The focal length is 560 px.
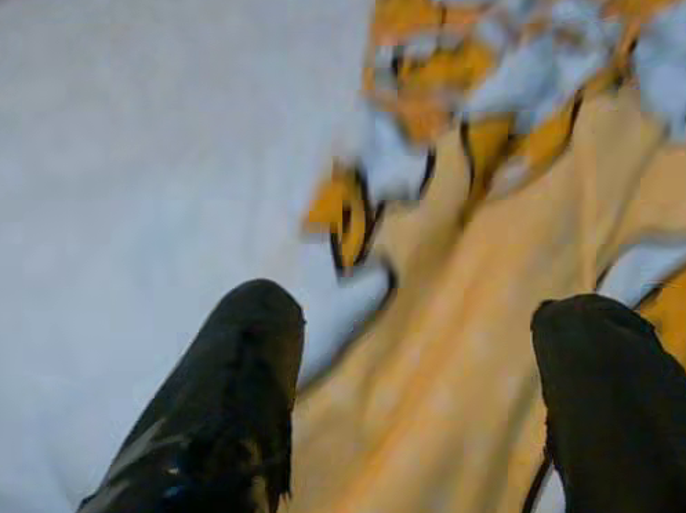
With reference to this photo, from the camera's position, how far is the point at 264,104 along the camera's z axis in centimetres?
51.5

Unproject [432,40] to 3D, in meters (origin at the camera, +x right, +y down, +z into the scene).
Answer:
(0.080, -0.192, 0.496)

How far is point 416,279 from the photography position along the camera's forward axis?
0.29 m

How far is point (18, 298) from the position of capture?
36.1cm

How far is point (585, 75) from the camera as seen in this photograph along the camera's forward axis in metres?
0.39

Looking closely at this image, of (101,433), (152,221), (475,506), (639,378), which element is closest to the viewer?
(639,378)

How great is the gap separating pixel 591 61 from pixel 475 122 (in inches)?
5.05

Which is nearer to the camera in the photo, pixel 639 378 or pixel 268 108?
pixel 639 378

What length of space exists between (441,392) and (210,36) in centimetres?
57.2

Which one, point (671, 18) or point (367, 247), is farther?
point (671, 18)

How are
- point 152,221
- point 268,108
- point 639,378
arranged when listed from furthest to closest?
1. point 268,108
2. point 152,221
3. point 639,378

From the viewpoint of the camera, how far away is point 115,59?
65.7 centimetres

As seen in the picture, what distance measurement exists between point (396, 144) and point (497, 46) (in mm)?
161

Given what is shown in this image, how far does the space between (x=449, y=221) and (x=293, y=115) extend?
0.23m

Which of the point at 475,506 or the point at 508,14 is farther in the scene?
the point at 508,14

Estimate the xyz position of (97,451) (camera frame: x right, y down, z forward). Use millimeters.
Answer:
(-121, 96, 281)

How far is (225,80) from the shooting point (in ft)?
1.86

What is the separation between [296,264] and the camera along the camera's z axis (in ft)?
1.10

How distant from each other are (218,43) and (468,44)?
30.8 cm

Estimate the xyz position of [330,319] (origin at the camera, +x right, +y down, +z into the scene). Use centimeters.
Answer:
(-0.6, 3.3, 28.8)

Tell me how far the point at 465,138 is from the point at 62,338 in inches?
10.44

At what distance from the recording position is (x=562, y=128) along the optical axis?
346 millimetres

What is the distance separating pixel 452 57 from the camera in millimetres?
467
